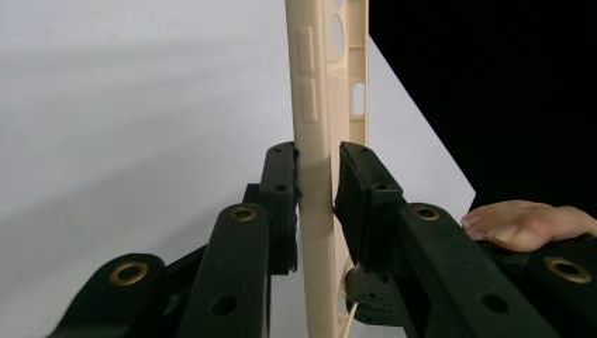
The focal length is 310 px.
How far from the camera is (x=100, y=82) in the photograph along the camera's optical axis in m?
0.20

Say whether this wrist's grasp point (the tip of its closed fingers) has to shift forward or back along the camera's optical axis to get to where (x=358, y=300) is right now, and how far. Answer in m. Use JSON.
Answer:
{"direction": "forward", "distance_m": 0.036}

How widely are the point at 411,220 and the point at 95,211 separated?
0.17 meters

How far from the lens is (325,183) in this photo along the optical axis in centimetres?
10.1

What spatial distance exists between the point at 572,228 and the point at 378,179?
0.405 feet

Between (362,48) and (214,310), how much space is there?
18.8 centimetres

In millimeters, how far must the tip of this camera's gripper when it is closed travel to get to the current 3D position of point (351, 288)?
70

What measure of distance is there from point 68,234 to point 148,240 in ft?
0.13

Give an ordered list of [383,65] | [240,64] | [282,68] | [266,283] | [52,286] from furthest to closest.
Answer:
[383,65] → [282,68] → [240,64] → [52,286] → [266,283]

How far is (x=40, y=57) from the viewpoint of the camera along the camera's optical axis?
0.18 metres

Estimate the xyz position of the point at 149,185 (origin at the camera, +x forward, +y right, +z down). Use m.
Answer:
(0.192, -0.093, 0.010)

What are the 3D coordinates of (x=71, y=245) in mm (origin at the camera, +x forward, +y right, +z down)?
(155, -116, 39)

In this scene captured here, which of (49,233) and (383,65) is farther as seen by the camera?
(383,65)

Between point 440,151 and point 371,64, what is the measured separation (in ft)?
0.61

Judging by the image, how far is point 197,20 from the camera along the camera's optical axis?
0.906 ft

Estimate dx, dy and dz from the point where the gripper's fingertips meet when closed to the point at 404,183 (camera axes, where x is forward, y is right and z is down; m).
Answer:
(0.282, 0.128, 0.017)

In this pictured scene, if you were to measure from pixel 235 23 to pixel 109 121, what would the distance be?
0.578ft

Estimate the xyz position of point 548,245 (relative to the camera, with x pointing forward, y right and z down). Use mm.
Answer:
(141, 116, 35)

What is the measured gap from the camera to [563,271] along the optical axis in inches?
2.56

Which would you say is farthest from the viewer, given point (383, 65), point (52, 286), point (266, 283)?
point (383, 65)

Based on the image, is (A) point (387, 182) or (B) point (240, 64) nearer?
(A) point (387, 182)

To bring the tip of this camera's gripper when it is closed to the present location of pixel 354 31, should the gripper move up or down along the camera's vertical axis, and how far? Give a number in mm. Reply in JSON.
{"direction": "up", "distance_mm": 90}

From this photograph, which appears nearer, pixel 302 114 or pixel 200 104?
pixel 302 114

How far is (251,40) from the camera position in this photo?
1.032 feet

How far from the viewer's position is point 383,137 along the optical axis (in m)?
0.41

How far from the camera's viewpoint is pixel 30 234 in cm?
14.7

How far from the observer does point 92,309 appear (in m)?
0.05
